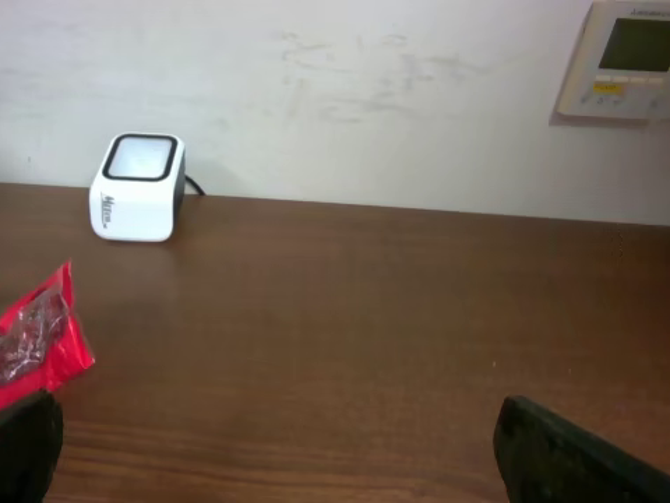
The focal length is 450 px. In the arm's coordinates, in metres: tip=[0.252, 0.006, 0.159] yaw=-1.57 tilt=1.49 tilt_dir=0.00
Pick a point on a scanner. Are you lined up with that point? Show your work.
Scanner: pixel (137, 187)
Where the gripper would land if lowered vertically: below the picture
Gap right in the picture ≈ -0.146 m
Gap up in the picture ≈ 0.384 m
Picture right, in the arm's axes = (cos(yaw), sin(yaw)) = (cos(-1.57), sin(-1.57)) = (0.001, -1.000)
Picture up, in the arm's axes = (-sin(yaw), cos(yaw)) = (1.000, 0.001)
Move = gap right × picture right + gap up × picture up = -0.146 × (0.001, -1.000) + 0.384 × (1.000, 0.001) = (0.384, 0.146) m
Target = tip + move = (0.252, 0.006) + (0.384, 0.146) = (0.636, 0.152) m
Length of the move = √(0.384² + 0.146²) = 0.411 m
Lined up (within 0.02 m)? 0.411 ≥ 0.02, so no
